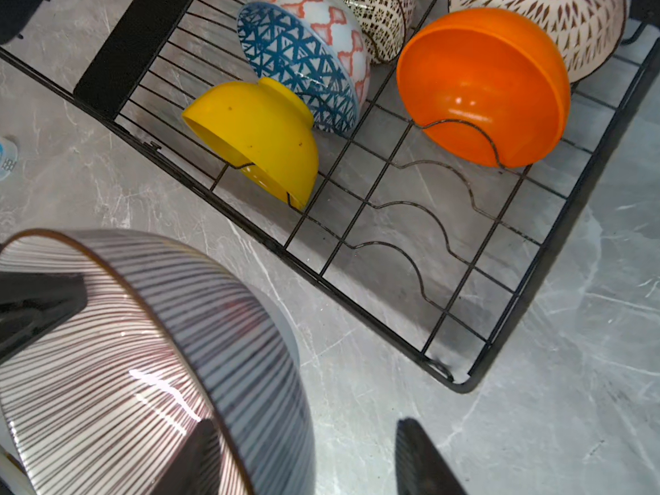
Check which of the black-patterned white bowl at (x=211, y=340) and the orange bowl at (x=481, y=70) is farther from the camera.
the orange bowl

Hey, how wide's the orange bowl at (x=481, y=70)?
11.1 centimetres

What depth does the camera see the yellow bowl at (x=253, y=120) at?
25.2 centimetres

